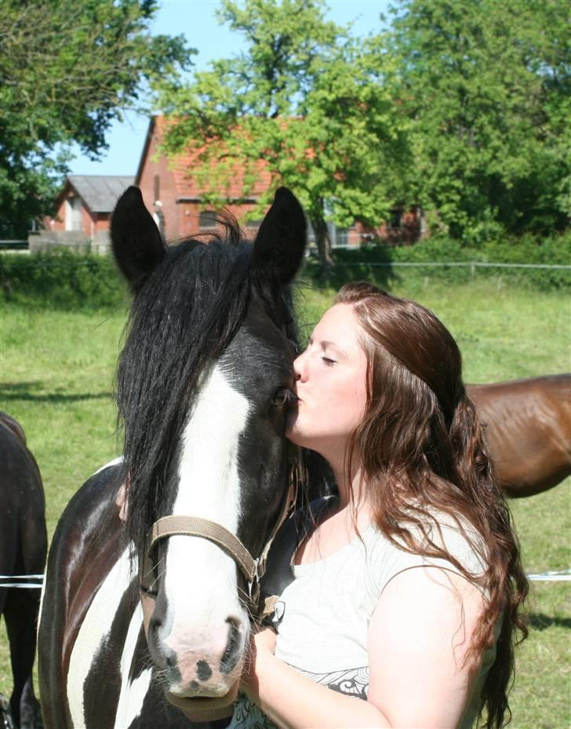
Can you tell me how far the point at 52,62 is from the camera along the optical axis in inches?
561

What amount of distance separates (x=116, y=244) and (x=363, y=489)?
2.21 ft

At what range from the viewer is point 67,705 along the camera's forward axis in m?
2.42

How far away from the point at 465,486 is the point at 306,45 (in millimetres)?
28995

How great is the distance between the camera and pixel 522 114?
116 ft

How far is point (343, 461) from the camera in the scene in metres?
1.51

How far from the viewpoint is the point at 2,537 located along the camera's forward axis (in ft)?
11.9

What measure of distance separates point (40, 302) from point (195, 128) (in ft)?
37.6

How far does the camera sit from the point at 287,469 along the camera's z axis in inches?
62.5

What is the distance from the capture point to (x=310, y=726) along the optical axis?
125 centimetres

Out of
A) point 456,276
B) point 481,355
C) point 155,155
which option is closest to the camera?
point 481,355

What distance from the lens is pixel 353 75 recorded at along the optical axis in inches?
1090

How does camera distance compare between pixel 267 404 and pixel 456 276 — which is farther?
pixel 456 276

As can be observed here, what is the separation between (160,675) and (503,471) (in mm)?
4930

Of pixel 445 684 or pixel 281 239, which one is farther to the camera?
pixel 281 239

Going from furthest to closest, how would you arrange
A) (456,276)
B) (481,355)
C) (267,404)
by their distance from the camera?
(456,276) > (481,355) > (267,404)

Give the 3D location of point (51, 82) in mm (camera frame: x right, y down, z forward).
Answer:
(-3830, -4613, 14352)

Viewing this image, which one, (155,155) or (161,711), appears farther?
(155,155)

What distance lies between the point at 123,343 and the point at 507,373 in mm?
13042

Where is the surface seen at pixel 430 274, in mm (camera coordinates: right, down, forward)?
(4227, -2609, 25484)

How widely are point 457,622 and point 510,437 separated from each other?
4.85m

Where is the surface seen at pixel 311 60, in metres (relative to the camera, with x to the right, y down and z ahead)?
(0.85, -9.88, 28.53)

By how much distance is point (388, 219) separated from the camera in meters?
29.5
